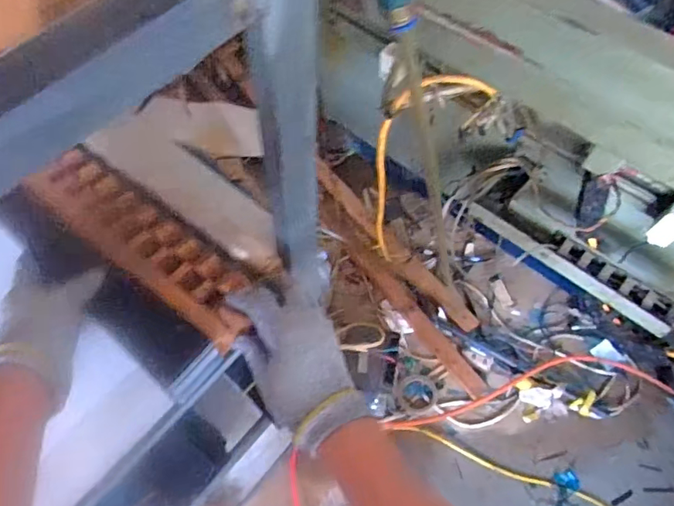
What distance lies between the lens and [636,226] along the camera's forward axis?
109.7 centimetres

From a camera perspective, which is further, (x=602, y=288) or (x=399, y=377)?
(x=399, y=377)

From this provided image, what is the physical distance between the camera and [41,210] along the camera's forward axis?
1.681 ft

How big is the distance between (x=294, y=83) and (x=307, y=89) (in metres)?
0.014

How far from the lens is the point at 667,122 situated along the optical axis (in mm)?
616

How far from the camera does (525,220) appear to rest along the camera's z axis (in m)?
1.144

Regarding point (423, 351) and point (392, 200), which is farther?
point (392, 200)

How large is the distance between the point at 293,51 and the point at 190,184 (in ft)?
1.021

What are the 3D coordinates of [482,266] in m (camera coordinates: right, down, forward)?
(0.429, 0.040, 1.544)

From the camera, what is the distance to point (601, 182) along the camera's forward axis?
919 mm

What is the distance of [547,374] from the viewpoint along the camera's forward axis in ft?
4.476

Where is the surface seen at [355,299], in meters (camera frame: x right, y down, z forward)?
(0.053, 0.129, 1.477)

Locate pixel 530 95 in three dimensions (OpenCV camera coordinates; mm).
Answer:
(307, -249, 831)

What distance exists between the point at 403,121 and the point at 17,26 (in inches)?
54.44

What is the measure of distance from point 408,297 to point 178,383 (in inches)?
39.54

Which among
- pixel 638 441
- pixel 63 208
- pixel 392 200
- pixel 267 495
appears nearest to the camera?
pixel 63 208

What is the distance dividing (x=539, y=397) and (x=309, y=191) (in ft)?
3.481

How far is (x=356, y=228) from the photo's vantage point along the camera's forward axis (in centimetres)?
156.4

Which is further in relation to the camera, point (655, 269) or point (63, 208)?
point (655, 269)

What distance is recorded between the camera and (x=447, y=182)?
1.425m

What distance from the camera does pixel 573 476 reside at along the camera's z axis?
123.5 cm

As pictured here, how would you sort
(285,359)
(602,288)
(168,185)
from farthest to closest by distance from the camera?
(602,288)
(168,185)
(285,359)

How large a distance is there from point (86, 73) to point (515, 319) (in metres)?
1.398
